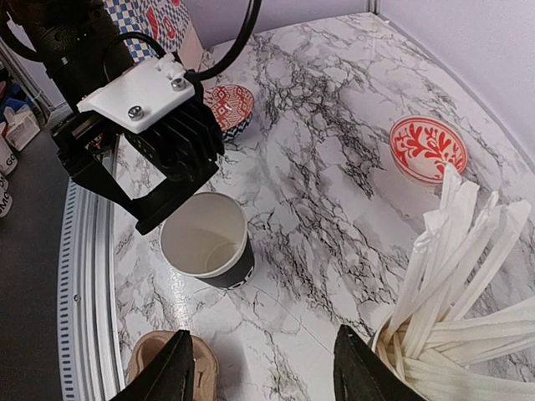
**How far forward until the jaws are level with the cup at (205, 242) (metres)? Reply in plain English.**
Measured along the approach axis, the fingertips are short of the cup at (205, 242) by 0.218 m.

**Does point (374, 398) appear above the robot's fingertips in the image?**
No.

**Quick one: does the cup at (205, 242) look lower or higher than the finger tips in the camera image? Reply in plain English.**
In the camera image, the cup at (205, 242) appears higher than the finger tips.

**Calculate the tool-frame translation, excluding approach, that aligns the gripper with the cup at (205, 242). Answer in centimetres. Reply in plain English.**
The in-plane displacement from the gripper axis to the cup at (205, 242) amounts to 6.6 cm left and 10.6 cm down.

